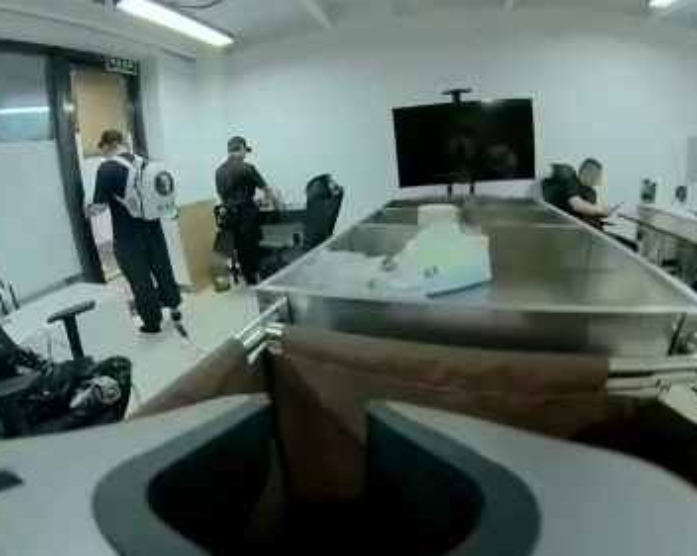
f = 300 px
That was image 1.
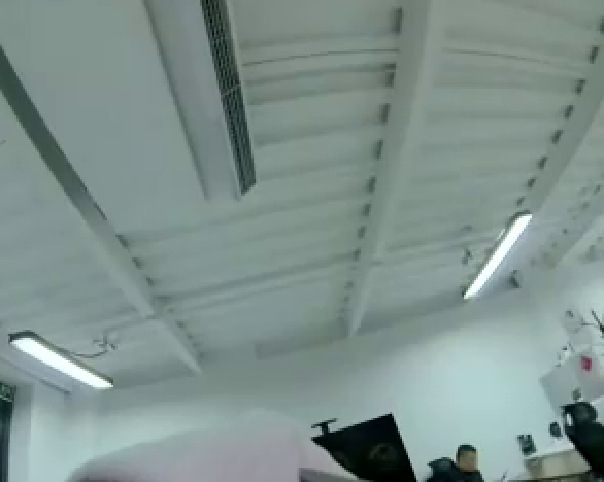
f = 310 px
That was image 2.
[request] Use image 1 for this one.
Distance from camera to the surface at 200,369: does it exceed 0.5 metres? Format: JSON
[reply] {"value": false}
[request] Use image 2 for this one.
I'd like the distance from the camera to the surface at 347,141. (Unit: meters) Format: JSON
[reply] {"value_m": 1.85}
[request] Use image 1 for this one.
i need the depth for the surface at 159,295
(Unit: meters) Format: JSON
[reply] {"value_m": 2.30}
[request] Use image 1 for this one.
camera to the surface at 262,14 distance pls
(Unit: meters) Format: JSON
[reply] {"value_m": 2.30}
